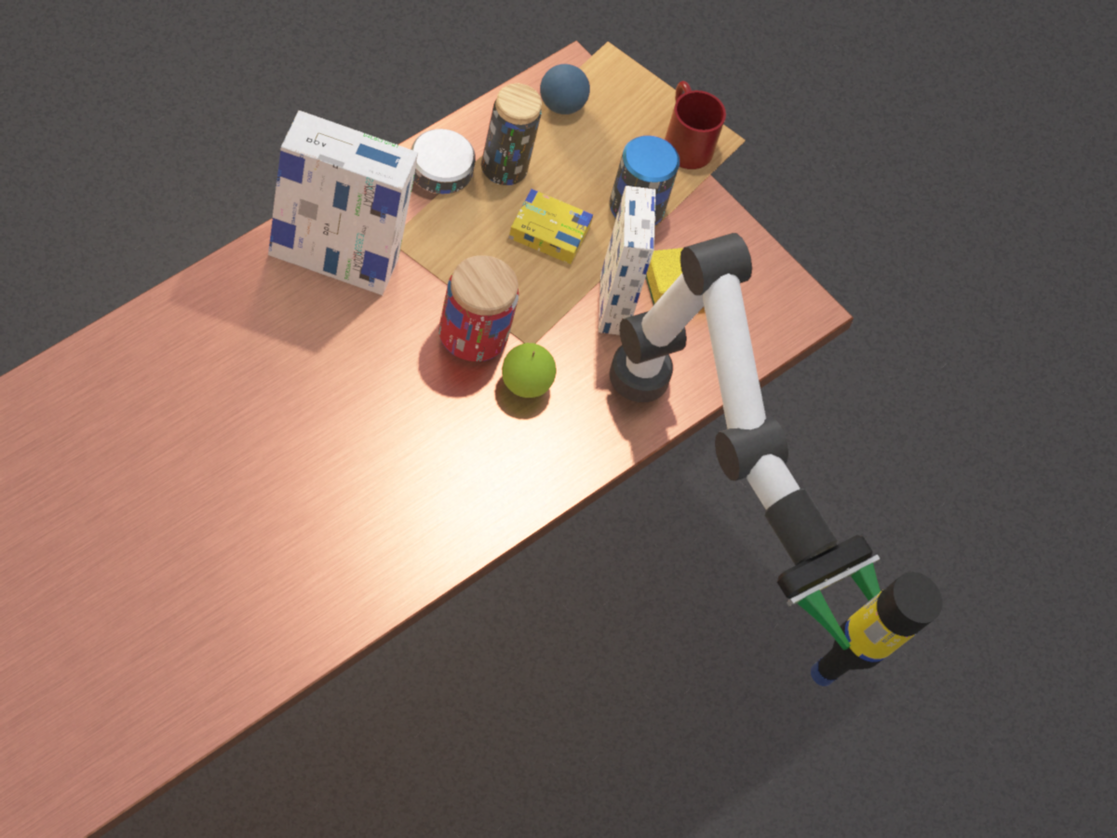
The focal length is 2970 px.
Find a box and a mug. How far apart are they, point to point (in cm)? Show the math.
Box: pixel (341, 202), depth: about 360.6 cm
Mug: pixel (694, 126), depth: about 394.1 cm
Offset across the image: about 46.2 cm
Depth offset = 394.1 - 360.6 = 33.5 cm
Total distance = sqrt(offset across the image^2 + depth offset^2) = sqrt(46.2^2 + 33.5^2) = 57.1 cm
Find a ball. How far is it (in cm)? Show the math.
Pixel: (564, 88)
Edge pixels: (565, 63), (565, 114)
Apparent span = 114 - 63 = 51 px
Actual span: about 6.5 cm
Distance from the camera = focal length * actual span / apparent span = 2970 * 6.5 / 51 = 378.5 cm
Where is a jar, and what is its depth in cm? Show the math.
Pixel: (511, 134)
Edge pixels: (488, 129), (534, 139)
Apparent span = sqrt((534 - 488)^2 + (139 - 129)^2) = 47 px
Actual span: about 6.0 cm
Distance from the camera = focal length * actual span / apparent span = 2970 * 6.0 / 47 = 379.1 cm
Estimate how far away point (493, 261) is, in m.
3.644
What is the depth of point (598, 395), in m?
3.704
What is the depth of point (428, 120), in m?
4.708
